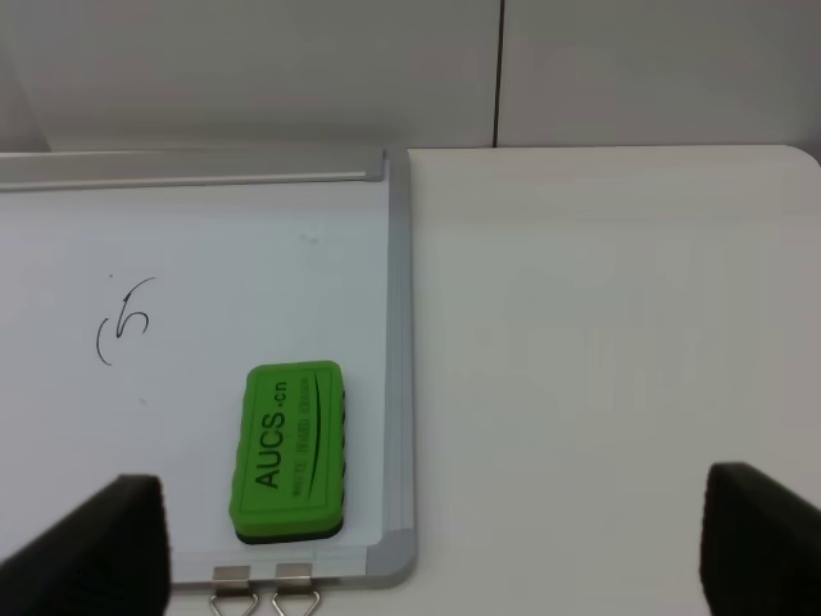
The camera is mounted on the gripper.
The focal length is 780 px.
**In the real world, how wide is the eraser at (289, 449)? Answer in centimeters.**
5.8 cm.

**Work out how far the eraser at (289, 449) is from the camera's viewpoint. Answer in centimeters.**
42.4 cm.

